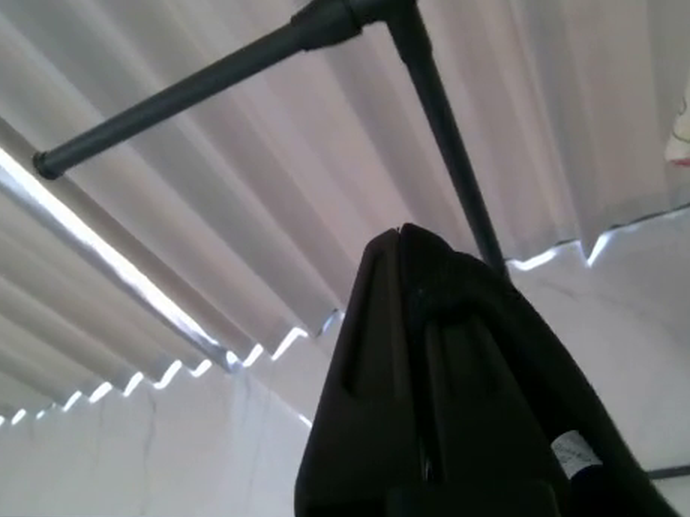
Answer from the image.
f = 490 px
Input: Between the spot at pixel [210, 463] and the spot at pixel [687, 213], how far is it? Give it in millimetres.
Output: 1568
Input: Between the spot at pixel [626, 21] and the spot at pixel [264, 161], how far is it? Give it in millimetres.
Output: 825
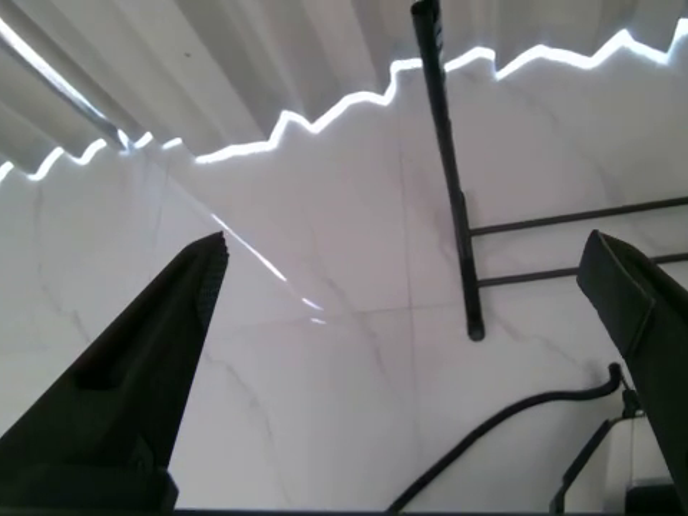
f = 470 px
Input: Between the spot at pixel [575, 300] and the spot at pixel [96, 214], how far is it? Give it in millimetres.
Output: 1418
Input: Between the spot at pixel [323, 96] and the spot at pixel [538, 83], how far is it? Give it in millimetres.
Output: 630
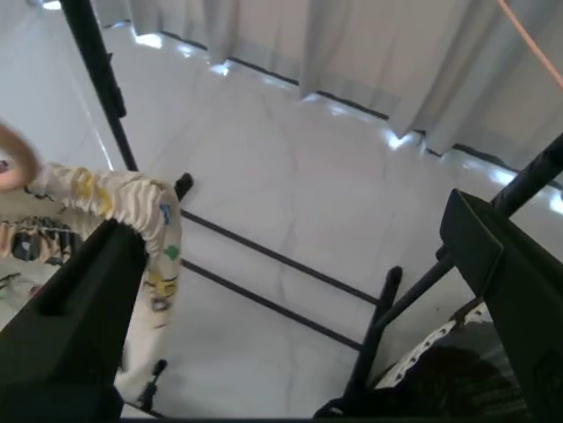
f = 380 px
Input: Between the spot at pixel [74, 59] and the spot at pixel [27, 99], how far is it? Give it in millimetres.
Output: 242
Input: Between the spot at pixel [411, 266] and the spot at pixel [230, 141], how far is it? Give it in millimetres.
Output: 721
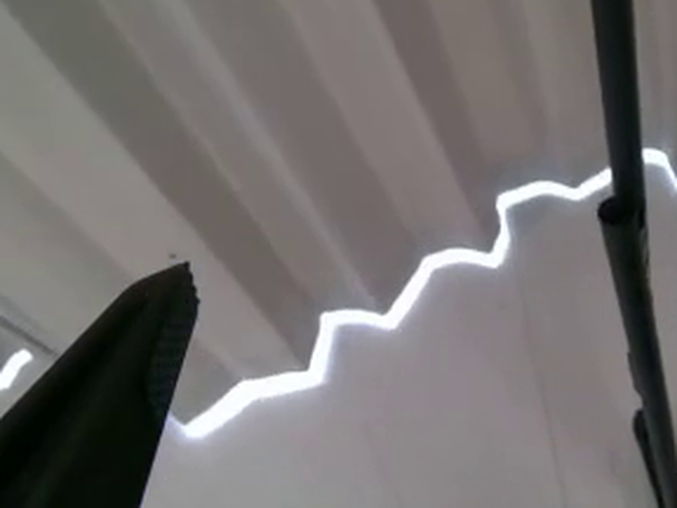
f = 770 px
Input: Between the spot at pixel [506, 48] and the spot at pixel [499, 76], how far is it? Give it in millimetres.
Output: 53
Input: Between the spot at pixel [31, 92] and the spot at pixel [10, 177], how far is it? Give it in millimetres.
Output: 184
